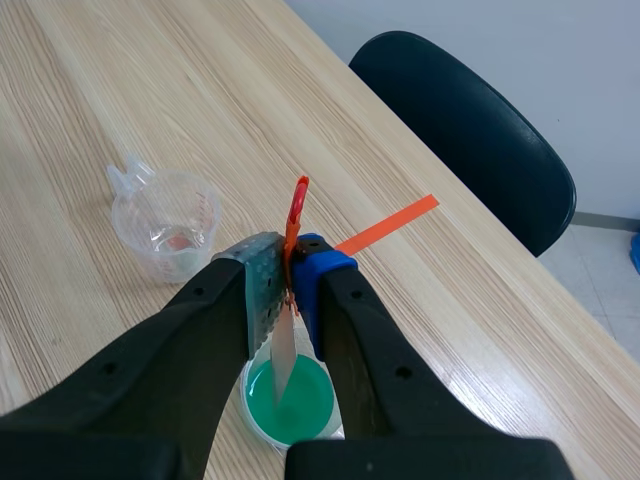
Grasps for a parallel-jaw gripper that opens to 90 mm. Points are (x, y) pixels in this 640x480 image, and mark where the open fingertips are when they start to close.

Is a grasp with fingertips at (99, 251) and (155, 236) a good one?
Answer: Yes

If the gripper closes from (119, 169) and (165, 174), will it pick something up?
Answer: No

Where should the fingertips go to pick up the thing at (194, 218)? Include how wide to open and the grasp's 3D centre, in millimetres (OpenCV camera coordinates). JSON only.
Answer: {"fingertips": [[100, 222], [150, 227]], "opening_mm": 45, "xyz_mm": [-190, -12, 370]}

